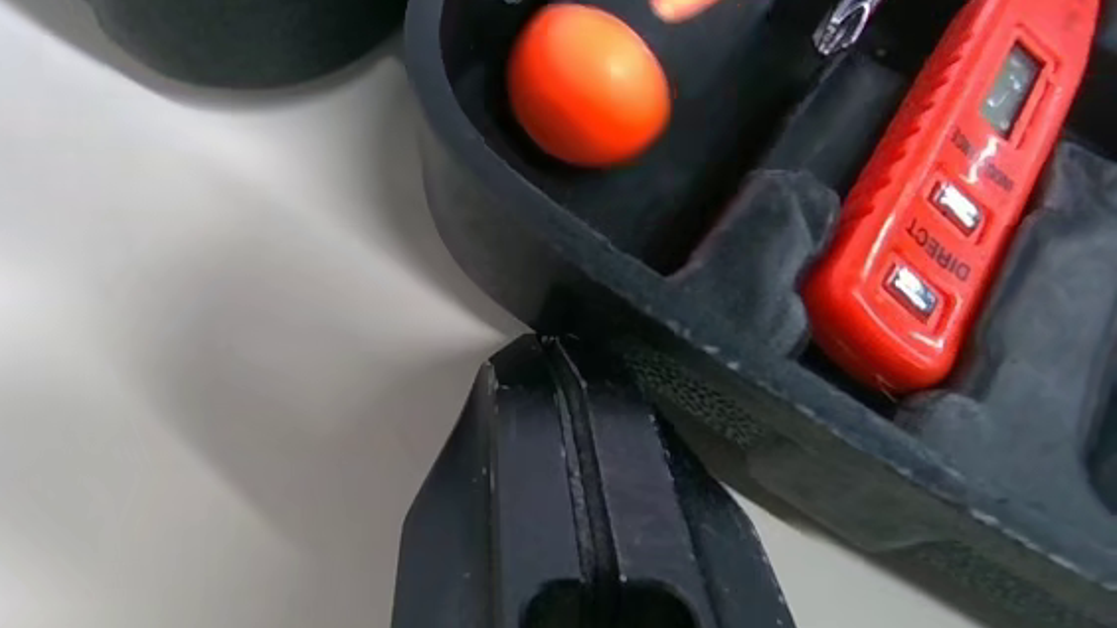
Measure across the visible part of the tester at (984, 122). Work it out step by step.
True size ≈ 2.0 cm
Opposite edges: (911, 86), (1050, 154)
Apparent size = sqrt((1050 - 911)^2 + (154 - 86)^2) = 155 px
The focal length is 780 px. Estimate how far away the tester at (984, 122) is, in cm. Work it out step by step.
Distance from the camera = focal length * true size / apparent size = 780 * 2.0 / 155 = 10.1 cm
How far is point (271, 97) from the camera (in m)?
0.110
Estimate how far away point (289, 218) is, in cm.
10.5
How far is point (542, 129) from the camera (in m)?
0.102
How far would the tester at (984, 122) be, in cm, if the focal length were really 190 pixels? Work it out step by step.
Distance from the camera = focal length * true size / apparent size = 190 * 2.0 / 155 = 2.5 cm
